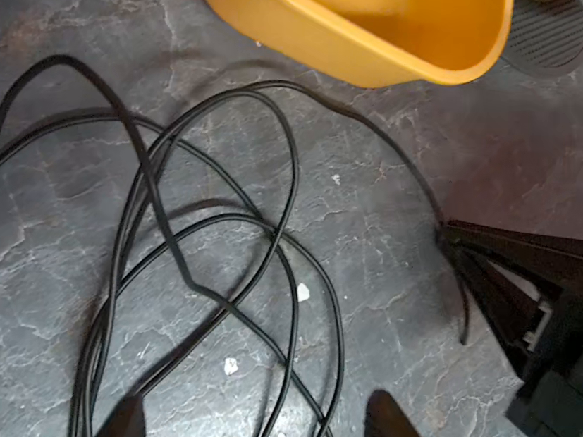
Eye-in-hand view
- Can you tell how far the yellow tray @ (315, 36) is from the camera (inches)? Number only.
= 7.6
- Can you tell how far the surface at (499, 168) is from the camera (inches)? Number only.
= 13.2
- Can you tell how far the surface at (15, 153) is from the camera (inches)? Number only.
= 7.0
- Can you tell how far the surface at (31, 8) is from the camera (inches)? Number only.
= 7.0
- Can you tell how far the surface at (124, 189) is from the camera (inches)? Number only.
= 7.9
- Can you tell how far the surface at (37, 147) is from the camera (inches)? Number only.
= 7.2
